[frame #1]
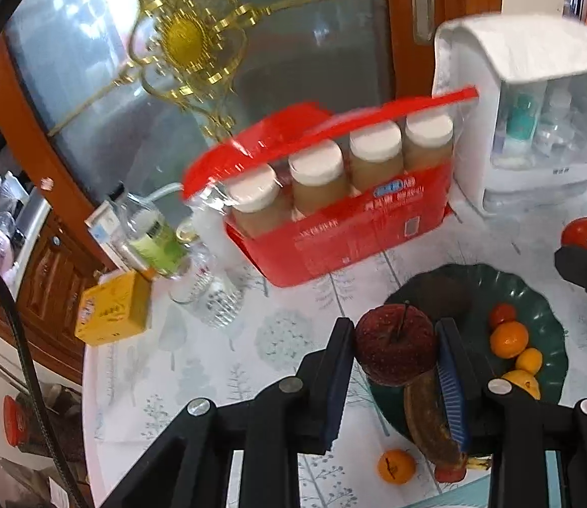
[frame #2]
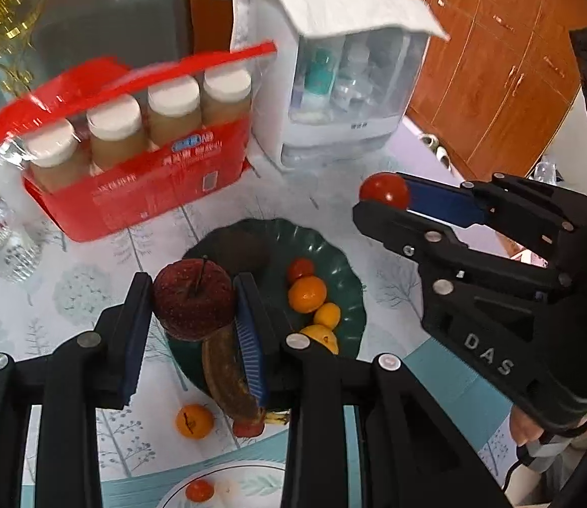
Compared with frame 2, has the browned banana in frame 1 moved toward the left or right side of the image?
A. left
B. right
B. right
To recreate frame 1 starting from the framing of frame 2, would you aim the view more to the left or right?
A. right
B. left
B. left
